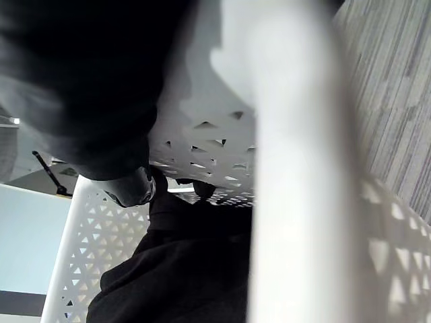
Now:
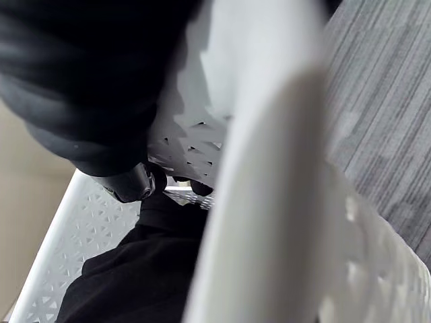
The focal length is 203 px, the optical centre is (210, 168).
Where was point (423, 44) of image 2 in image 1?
[406, 116]
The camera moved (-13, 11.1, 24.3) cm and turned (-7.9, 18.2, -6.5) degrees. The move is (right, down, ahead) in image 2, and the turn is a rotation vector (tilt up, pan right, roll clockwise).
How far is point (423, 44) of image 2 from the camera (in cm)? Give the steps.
In image 1: (406, 116)
Lens distortion: too large to triangulate
Depth by eye: about 46.3 cm
